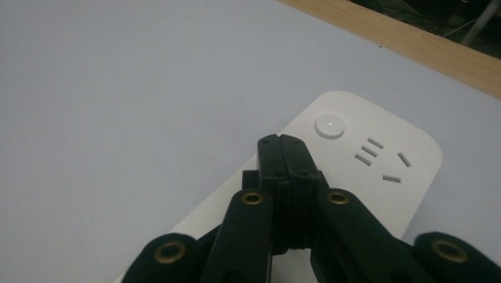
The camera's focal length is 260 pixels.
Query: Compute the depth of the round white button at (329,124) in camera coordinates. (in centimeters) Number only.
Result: 12.9
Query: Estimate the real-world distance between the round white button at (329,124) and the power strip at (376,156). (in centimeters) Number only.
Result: 2.7
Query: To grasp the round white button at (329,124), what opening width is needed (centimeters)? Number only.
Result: 1.5
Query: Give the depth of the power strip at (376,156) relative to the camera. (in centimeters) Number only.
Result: 12.0
